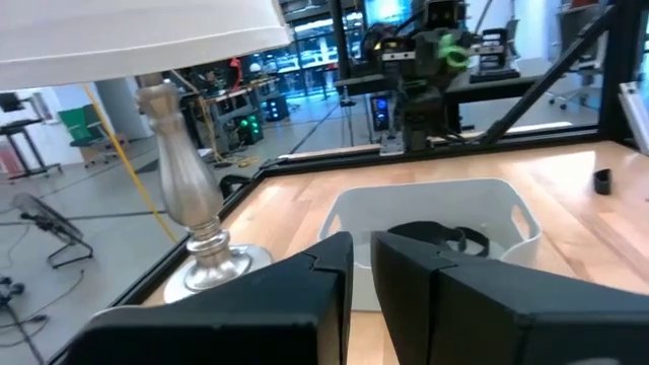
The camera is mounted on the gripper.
**Tell me the distance between the camera and the surface at <104, 165>. (Unit: inches)**
210.0

**What is the distance between the camera and the surface at <482, 89> in inches?**
42.5

**Which one is closer to the lens, the surface at <534, 29> or the surface at <426, 293>, in this image?**
surface at <426, 293>

